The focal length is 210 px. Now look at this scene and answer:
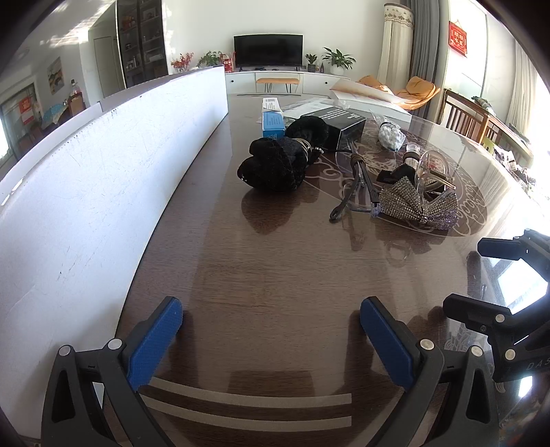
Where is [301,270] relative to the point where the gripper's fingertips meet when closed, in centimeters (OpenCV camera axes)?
(2.0, -1.5, 0.1)

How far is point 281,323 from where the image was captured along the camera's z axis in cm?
10.9

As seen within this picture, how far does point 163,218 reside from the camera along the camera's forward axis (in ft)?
0.536

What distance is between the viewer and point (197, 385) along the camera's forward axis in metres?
0.085

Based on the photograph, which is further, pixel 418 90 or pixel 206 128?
pixel 418 90

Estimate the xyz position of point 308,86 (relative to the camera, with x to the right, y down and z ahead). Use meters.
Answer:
(0.484, -1.905, 2.132)

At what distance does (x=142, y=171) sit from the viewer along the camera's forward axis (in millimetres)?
127

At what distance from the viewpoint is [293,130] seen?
0.180 metres

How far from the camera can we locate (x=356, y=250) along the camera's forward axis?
14.0cm

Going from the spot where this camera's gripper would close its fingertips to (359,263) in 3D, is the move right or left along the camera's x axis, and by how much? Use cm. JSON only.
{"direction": "right", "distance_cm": 6.1}

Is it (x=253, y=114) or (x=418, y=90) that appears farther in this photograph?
(x=418, y=90)

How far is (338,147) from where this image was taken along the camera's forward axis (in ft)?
0.743

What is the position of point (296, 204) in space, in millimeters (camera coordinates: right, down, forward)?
(22, -28, 171)

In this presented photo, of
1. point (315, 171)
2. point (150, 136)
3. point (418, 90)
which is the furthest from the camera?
point (418, 90)

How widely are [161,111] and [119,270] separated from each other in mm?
128

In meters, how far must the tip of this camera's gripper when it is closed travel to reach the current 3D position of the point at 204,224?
0.073

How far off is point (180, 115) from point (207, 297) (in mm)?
174

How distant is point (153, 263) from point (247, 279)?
69mm

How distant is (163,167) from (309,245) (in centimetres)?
13.6

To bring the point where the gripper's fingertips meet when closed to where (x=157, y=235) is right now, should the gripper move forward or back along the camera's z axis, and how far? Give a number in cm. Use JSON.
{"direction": "forward", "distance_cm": 2.1}

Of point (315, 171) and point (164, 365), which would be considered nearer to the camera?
point (164, 365)

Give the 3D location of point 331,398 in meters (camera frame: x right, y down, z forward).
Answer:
(0.031, 0.080, 0.080)

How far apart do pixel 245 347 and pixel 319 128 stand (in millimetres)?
189

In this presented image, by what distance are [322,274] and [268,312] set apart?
0.042 m

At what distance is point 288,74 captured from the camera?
202.6cm

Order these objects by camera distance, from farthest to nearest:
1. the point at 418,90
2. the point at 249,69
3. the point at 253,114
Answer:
the point at 249,69 > the point at 418,90 > the point at 253,114

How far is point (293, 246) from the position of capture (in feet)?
0.471
